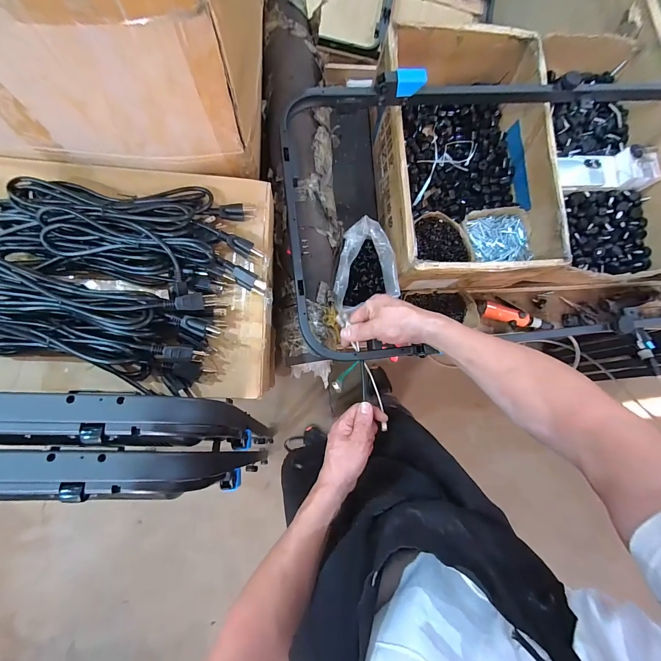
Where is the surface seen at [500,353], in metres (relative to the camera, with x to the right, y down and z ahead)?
(0.209, 0.028, 0.396)

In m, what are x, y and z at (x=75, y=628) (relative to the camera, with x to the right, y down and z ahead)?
(-0.992, 1.162, 1.255)

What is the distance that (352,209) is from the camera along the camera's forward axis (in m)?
0.820

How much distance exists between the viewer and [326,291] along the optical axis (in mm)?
581

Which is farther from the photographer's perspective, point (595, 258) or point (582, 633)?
point (595, 258)

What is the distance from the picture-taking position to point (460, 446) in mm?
1610

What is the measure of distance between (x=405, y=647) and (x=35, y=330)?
1.708ft

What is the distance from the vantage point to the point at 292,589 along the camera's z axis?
0.396 metres

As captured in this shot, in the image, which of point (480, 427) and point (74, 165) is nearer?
point (74, 165)

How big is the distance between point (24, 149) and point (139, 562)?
1538mm

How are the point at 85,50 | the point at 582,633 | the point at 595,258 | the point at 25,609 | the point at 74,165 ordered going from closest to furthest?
the point at 582,633 < the point at 85,50 < the point at 74,165 < the point at 595,258 < the point at 25,609

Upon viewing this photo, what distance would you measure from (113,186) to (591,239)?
1.059 meters

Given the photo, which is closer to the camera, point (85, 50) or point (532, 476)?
point (85, 50)

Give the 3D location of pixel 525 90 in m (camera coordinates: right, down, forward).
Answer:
(0.430, -0.527, 0.710)

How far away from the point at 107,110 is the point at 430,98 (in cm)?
75.9

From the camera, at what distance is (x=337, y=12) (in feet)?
4.791

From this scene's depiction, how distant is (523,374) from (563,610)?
0.214 m

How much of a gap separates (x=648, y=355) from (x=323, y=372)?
824 mm

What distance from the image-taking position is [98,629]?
1273 millimetres

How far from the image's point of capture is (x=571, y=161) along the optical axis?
2.631 ft

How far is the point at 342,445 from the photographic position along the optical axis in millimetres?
493

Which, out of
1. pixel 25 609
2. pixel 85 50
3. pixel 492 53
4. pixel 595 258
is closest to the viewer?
pixel 85 50

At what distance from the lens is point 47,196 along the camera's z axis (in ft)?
1.492
